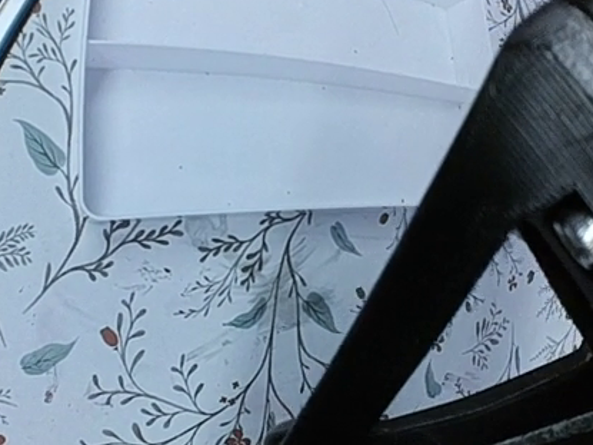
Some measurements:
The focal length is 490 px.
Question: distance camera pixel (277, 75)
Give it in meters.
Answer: about 0.268m

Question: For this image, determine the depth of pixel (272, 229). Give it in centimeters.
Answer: about 26.8cm

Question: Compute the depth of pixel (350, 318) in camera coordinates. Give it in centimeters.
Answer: about 28.7cm

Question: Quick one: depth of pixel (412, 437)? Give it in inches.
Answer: about 2.7in

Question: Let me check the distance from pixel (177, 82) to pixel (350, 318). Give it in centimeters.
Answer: about 16.7cm

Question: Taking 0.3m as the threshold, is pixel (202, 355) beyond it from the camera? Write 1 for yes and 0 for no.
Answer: 0

